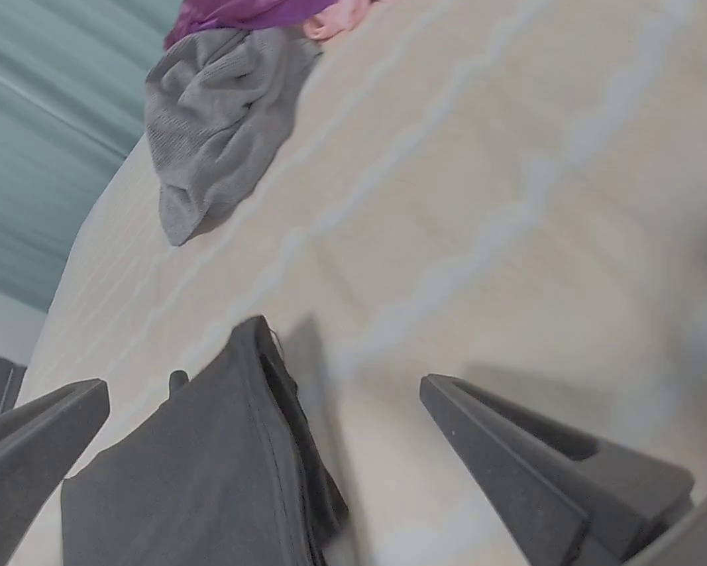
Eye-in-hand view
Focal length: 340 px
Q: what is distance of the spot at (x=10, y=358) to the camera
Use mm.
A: That's 1609mm.
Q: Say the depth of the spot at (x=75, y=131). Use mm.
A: Somewhere near 1136mm.
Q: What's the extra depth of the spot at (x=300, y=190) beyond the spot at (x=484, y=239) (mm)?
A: By about 86mm.
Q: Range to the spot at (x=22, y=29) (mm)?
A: Around 703mm.
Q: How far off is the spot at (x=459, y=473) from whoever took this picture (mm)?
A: The spot at (x=459, y=473) sits about 110mm away.
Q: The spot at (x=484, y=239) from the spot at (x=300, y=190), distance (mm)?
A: About 129mm.
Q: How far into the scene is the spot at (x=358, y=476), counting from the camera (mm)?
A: It's 129mm away.
